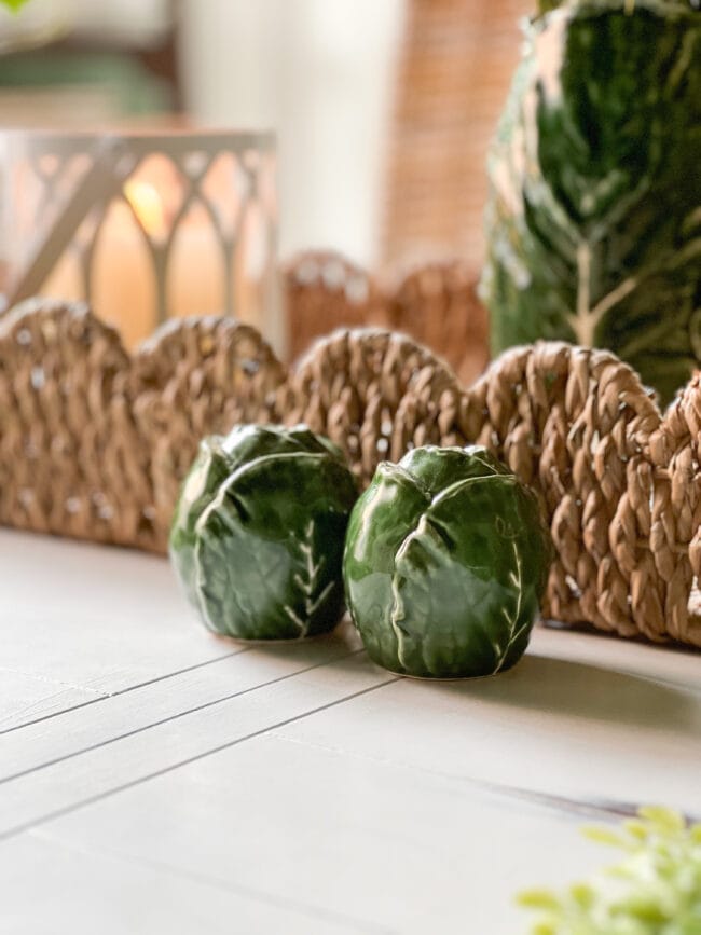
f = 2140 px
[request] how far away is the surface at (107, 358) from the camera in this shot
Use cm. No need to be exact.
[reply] Estimated at 84 centimeters.
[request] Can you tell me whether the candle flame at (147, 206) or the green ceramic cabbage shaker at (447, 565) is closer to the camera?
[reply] The green ceramic cabbage shaker is the nearer one.
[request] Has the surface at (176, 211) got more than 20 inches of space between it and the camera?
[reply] Yep
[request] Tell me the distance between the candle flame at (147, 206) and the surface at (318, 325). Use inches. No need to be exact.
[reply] Roughly 9 inches in a straight line.
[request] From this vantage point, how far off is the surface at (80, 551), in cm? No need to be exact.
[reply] I'd estimate 85 centimeters.
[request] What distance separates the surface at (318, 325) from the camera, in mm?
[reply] About 1108 millimeters.
